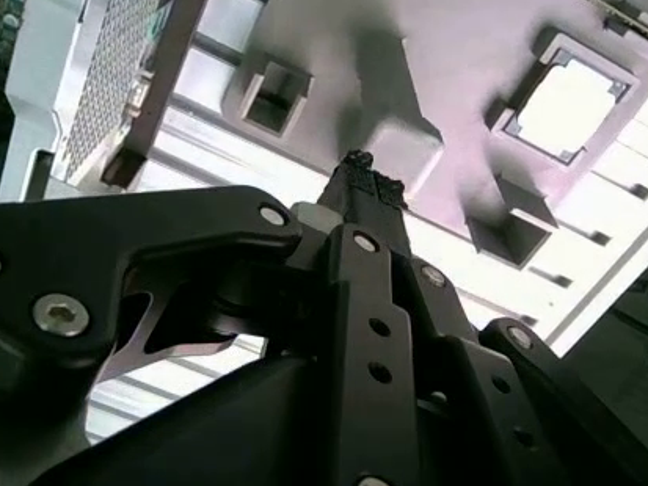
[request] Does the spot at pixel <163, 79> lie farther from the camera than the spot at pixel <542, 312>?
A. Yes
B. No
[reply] B
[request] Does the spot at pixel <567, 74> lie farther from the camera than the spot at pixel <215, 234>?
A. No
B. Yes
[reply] B
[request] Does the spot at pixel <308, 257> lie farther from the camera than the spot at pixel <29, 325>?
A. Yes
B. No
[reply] A
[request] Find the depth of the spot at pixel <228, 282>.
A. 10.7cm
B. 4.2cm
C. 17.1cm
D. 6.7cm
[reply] A
